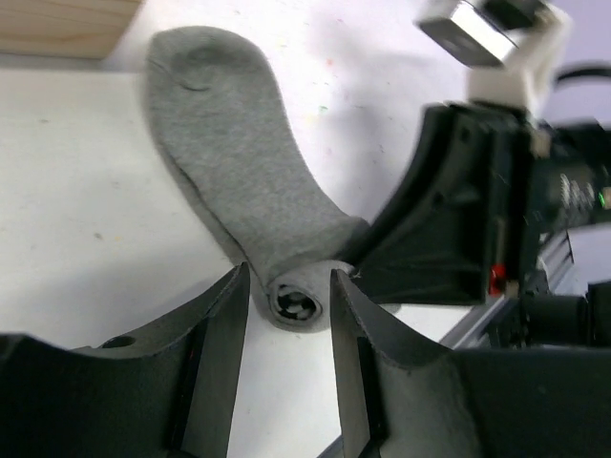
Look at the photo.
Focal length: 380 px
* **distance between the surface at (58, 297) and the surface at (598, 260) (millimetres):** 791
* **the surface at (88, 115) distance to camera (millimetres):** 163
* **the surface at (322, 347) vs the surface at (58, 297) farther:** surface at (322, 347)
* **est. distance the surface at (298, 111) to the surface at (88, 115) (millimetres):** 128
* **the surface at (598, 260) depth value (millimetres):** 647
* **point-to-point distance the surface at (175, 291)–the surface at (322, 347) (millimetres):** 107
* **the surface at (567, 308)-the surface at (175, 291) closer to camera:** surface at (175, 291)
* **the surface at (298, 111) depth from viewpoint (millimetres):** 248
